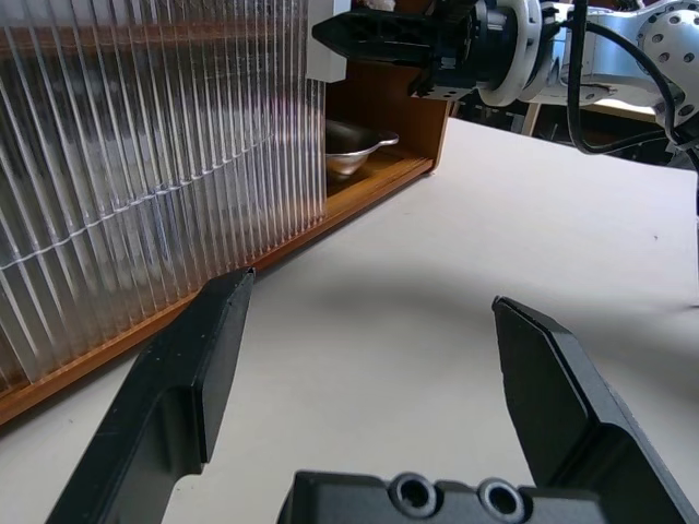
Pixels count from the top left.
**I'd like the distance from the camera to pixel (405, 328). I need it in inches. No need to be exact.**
Approximately 11 in.

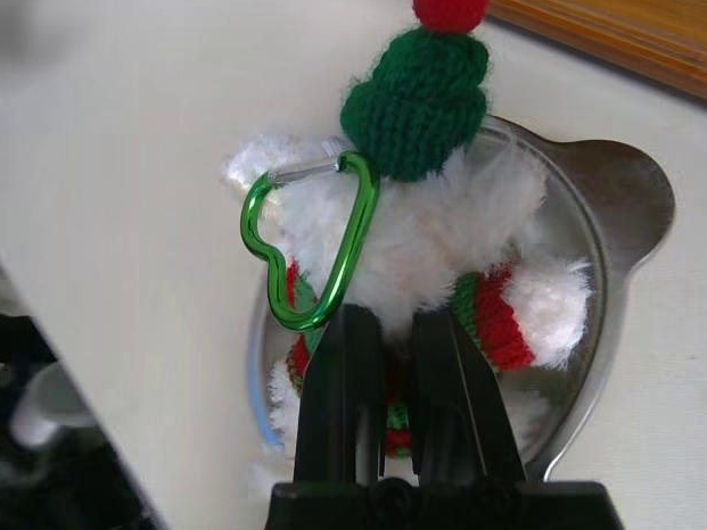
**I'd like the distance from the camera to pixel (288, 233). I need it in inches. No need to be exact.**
Approximately 4 in.

